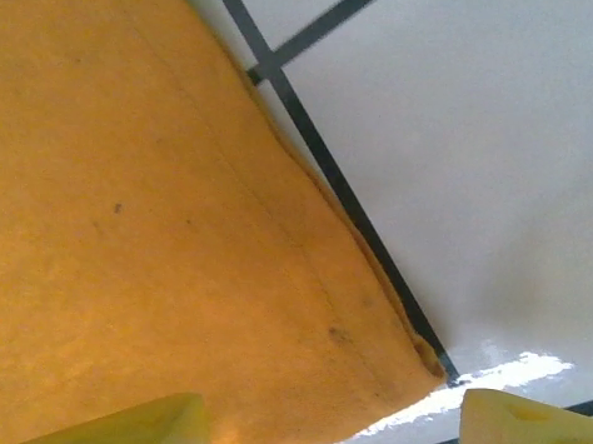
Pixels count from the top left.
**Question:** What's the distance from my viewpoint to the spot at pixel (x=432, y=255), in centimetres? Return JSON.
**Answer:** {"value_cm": 10.7}

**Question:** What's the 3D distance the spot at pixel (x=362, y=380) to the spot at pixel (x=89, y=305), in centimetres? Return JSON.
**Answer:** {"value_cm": 8.2}

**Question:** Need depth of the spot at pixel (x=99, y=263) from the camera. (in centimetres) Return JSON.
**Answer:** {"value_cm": 14.0}

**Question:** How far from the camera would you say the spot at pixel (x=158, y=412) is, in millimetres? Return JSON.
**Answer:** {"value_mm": 81}

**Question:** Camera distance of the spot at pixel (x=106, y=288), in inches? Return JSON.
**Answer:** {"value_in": 5.6}

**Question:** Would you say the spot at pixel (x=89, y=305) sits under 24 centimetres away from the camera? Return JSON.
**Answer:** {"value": true}

